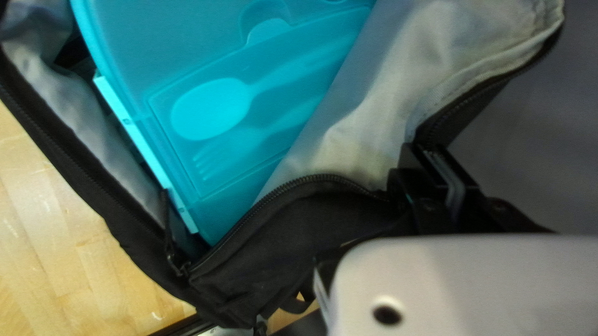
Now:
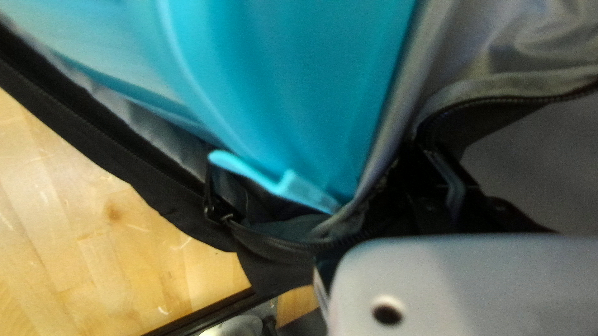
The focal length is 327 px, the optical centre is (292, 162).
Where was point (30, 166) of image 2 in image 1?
[35, 178]
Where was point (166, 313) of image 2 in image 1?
[159, 318]
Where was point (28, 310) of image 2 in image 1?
[28, 315]
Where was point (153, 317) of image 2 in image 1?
[146, 323]
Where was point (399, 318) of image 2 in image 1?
on the gripper
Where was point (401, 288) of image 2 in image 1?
on the gripper
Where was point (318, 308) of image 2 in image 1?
[308, 315]
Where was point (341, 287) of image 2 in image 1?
on the gripper
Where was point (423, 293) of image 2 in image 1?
on the gripper
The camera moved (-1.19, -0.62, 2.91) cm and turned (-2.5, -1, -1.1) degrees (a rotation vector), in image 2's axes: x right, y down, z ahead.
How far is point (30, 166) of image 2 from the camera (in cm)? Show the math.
Same point in image 1: (35, 178)
Lens distortion: small
With the camera's turn undone = (35, 178) rotated by (2.5, 1, 1.1) degrees = (44, 159)
Disparity in x = 44 - 30 = 14 px
Pixels from centre = 44 - 292 = -248 px
Depth = (focal length * move right - pixels from centre * move ahead) / disparity = (327 * (-1.19) - (-248) * 2.91) / 14 = (-389.13 - (-721.68)) / 14 = 332.55 / 14 = 23.8 cm
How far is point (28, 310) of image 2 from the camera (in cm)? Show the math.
Same point in image 1: (28, 315)
Lens distortion: small
With the camera's turn undone = (28, 315) rotated by (2.5, 1, 1.1) degrees = (39, 291)
Disparity in y = 291 - 310 = -19 px
Pixels from centre = 291 - 162 = 129 px
Depth = (focal length * move down - pixels from centre * move ahead) / disparity = (327 * (-0.62) - 129 * 2.91) / (-19) = (-202.74 - 375.39) / (-19) = -578.13 / (-19) = 30.4 cm
